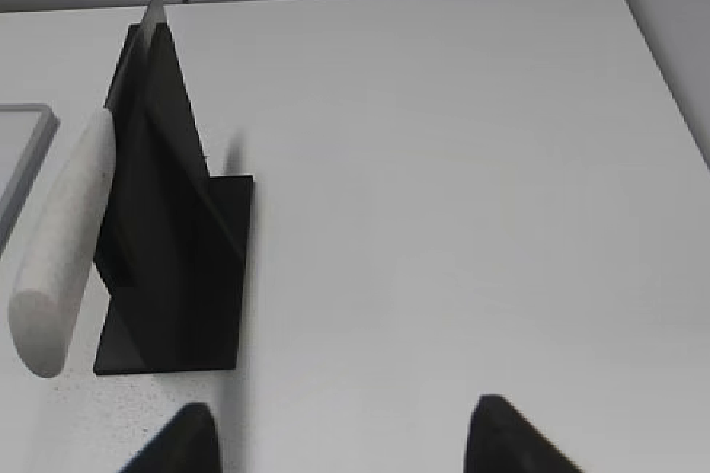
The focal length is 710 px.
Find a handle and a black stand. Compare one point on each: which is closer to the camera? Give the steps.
Handle: at (47, 296), depth ≈ 24.1 cm
Black stand: at (172, 246), depth ≈ 38.2 cm
Depths: 24.1 < 38.2
Closer to the camera: handle
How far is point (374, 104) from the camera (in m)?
0.539
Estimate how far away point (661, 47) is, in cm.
56.6
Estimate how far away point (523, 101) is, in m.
0.531
